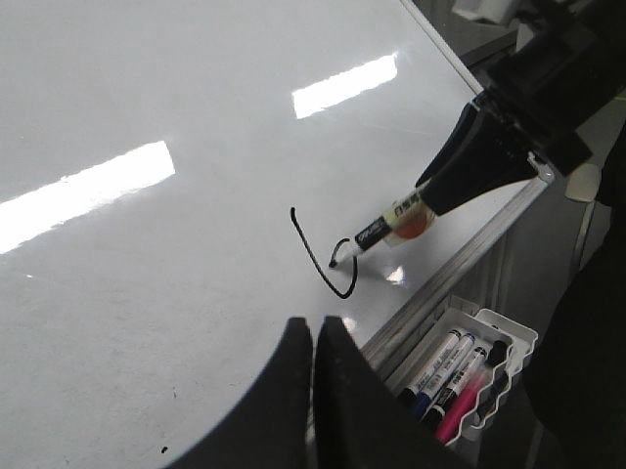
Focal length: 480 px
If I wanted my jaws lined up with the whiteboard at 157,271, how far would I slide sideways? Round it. 0.09 meters to the left
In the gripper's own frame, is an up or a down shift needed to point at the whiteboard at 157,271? down
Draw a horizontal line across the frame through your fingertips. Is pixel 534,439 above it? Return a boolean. false
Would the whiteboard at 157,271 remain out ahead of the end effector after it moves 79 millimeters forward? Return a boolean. true
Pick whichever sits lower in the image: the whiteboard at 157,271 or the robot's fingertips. the robot's fingertips
